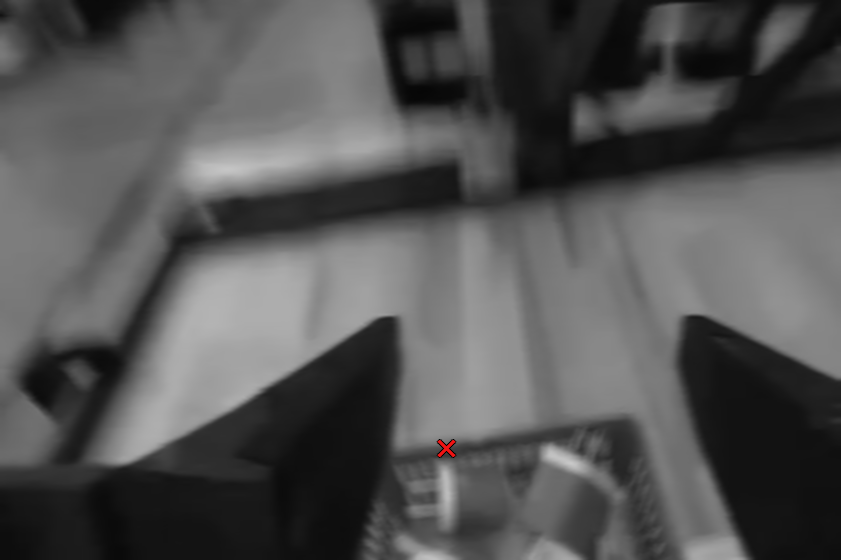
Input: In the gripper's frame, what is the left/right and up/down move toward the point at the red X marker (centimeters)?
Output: left: 3.3 centimeters, down: 15.2 centimeters
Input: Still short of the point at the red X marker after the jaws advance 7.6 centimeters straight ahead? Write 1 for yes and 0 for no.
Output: 1
